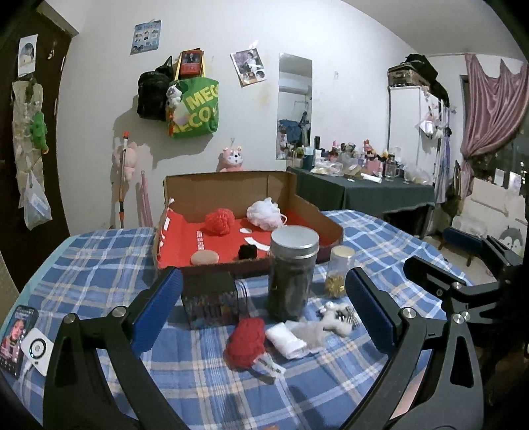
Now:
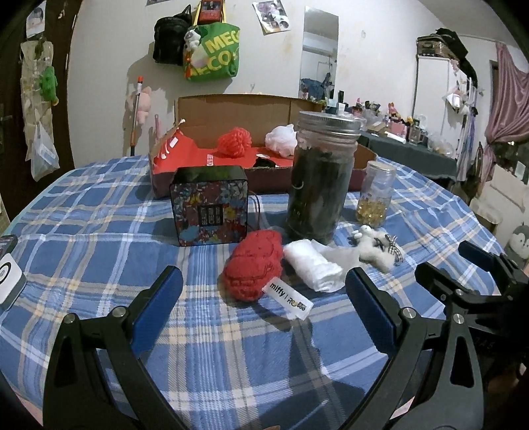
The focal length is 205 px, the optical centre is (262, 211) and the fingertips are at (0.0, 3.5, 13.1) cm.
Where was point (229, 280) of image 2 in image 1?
[231, 356]
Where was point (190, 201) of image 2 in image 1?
[197, 304]
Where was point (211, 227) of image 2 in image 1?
[213, 317]
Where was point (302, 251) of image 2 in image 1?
[278, 333]
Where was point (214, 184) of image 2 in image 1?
[213, 294]
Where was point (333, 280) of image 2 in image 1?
[301, 350]
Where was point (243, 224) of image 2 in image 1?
[236, 313]
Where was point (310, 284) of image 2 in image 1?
[284, 355]
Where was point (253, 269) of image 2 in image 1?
[246, 350]
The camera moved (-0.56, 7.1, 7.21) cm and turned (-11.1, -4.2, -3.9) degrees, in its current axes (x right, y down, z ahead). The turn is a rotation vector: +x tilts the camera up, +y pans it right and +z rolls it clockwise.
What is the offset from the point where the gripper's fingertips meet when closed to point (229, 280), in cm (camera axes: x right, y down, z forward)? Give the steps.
Match in image 1: (231, 356)
Lens distortion: too large to triangulate
Depth: about 13.8 cm
Right of the camera: about -2.3 cm
Down from the camera: about 4.9 cm
Offset = (right, down, depth) - fingertips = (-2.3, 4.9, 13.8) - (0.0, 3.5, 13.1) = (-2.3, 1.4, 0.7) cm
Between the fingers? maybe
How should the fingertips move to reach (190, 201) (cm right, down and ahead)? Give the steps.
Match in image 1: (197, 304)
Lens distortion: too large to triangulate
Depth: about 16.8 cm
Right of the camera: about -6.2 cm
Down from the camera: about -0.8 cm
Offset = (right, down, depth) - fingertips = (-6.2, -0.8, 16.8) - (0.0, 3.5, 13.1) = (-6.2, -4.3, 3.7) cm
Between the fingers? no
